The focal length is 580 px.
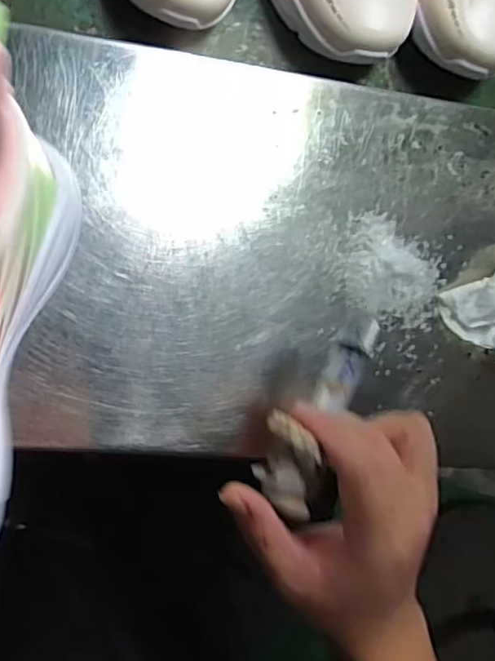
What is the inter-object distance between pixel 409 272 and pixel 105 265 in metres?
0.189

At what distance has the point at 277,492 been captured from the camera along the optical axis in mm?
298

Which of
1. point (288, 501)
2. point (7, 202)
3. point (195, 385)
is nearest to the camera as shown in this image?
point (7, 202)

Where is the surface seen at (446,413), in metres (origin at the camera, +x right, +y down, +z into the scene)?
(0.119, 0.050, 0.415)

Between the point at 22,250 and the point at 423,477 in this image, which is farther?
the point at 423,477

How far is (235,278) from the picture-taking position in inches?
13.82

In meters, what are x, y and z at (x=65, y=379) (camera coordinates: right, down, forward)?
(-0.103, 0.026, 0.312)

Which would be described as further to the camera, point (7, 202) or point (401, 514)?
point (401, 514)

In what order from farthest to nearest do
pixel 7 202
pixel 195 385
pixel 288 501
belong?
pixel 195 385
pixel 288 501
pixel 7 202

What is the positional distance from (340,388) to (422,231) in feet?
0.470

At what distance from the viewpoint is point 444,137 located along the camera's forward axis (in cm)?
40.3

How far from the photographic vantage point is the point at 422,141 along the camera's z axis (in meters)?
0.397

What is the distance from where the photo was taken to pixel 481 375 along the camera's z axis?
1.385 feet

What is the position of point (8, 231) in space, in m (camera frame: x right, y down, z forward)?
(-0.092, -0.038, 0.205)

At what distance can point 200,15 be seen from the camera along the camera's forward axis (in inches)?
13.16

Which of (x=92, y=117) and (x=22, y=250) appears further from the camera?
(x=92, y=117)

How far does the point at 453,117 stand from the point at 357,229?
100mm

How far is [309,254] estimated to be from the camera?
36.9cm

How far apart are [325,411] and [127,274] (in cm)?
12.8

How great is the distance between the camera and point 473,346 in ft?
1.368

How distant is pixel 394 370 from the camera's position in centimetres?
39.3

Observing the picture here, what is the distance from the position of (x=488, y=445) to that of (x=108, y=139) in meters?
0.320

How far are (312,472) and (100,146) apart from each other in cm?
20.6
